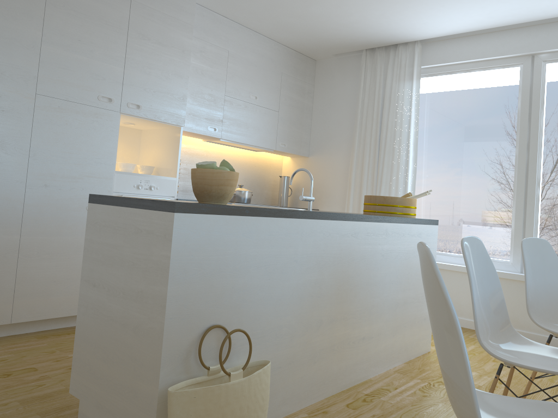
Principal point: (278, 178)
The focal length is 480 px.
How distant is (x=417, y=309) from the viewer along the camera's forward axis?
3291 millimetres

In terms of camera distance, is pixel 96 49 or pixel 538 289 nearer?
pixel 538 289

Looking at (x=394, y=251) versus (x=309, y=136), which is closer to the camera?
(x=394, y=251)

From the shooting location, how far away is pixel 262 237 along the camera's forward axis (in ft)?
6.77

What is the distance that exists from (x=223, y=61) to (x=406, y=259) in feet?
8.42

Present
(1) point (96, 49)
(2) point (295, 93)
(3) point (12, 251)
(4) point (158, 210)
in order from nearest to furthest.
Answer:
(4) point (158, 210) < (3) point (12, 251) < (1) point (96, 49) < (2) point (295, 93)

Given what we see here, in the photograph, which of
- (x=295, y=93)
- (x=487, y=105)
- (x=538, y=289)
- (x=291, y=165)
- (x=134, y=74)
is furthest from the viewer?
(x=291, y=165)

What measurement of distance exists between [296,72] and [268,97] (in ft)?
1.89

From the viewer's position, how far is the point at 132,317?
181cm

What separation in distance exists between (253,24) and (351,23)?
3.10ft

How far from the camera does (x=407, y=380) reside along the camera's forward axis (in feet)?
9.28

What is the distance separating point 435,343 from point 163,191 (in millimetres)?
2975

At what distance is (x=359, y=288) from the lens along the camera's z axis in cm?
270

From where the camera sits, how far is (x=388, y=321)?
297 centimetres

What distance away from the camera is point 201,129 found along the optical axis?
4.39m

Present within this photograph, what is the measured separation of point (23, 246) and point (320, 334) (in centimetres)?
196

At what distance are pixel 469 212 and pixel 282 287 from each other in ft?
9.57

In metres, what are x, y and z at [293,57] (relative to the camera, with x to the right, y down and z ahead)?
(0.16, -1.35, 5.38)

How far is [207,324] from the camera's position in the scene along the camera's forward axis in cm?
184

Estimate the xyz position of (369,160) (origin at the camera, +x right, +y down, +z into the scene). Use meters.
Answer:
(0.94, -0.19, 5.05)

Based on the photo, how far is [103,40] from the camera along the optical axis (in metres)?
3.42

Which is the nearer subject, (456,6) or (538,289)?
(538,289)

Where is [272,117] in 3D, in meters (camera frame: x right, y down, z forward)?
(-0.07, -0.65, 5.13)
